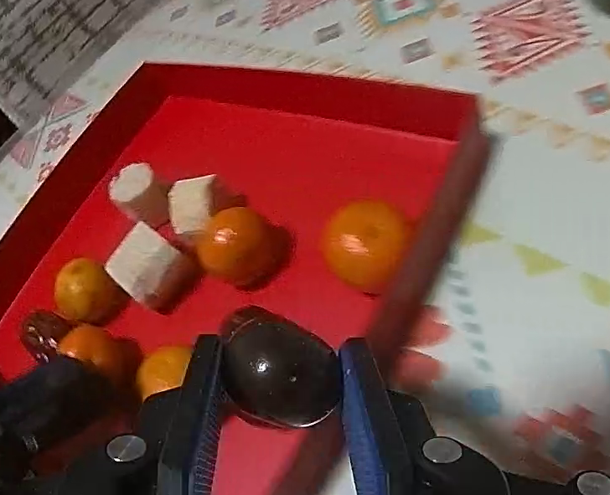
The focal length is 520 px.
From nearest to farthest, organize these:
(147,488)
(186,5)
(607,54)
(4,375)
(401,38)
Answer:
1. (147,488)
2. (607,54)
3. (4,375)
4. (401,38)
5. (186,5)

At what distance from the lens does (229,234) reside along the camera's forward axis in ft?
0.706

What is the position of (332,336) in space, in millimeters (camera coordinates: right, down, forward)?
(11, 36, 208)

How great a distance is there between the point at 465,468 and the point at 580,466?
0.108 m

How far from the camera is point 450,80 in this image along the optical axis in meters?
0.264

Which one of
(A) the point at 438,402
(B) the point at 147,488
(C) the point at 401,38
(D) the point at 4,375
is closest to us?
(B) the point at 147,488

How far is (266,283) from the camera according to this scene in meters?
0.234

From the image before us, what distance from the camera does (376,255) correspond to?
19.0 cm

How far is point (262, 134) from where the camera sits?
290 mm

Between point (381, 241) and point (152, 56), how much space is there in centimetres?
31.0

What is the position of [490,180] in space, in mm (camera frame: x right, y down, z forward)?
(85, -30, 223)

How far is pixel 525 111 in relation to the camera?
23.6 centimetres

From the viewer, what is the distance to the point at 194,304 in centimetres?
24.1

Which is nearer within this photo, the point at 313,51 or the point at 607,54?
the point at 607,54

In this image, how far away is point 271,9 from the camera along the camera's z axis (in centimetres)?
37.4

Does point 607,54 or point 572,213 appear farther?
point 607,54

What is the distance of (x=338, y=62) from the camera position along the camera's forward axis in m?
0.307

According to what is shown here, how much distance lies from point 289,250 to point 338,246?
0.046 metres

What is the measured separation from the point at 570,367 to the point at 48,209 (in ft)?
0.981

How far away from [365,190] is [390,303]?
7.9cm

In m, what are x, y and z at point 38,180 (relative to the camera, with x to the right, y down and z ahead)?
(-0.210, -0.051, 0.366)

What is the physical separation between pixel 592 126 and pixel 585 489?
201 mm

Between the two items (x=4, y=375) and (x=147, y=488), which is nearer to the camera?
(x=147, y=488)
